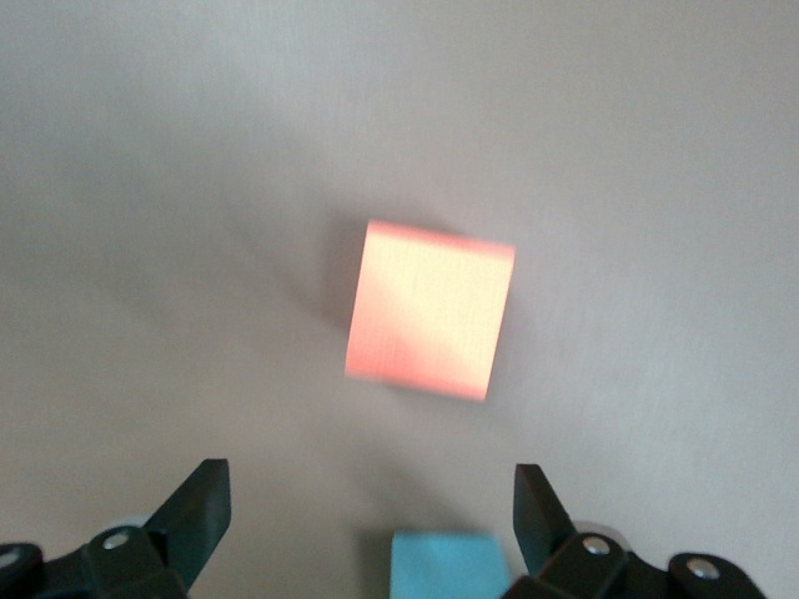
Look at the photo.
<question>What horizontal-and-vertical displacement aligns the gripper with the small blue matte foam cube @ (x=433, y=564) (inches)?</question>
<answer>Shift it 1.0 inches to the right and 3.3 inches down.</answer>
<question>Tell me the up/down offset of the orange block @ (x=431, y=296) relative to the end effector's line of sight in the wrist image. [inches]</question>
<answer>Nudge it 2.5 inches up.</answer>
<question>How much more must the gripper move forward for its fingers to be level with the orange block @ (x=431, y=296) (inches)?</question>
<answer>1.2 inches ahead.</answer>
<question>How far must the jaws travel forward to reach the level of the small blue matte foam cube @ (x=433, y=564) (inches)?</question>
<answer>3.3 inches along the approach axis.</answer>
<question>How big is the sideways gap from the hand to the orange block @ (x=431, y=296), and which way (inches)?</question>
<answer>Maybe 0.8 inches to the right.</answer>
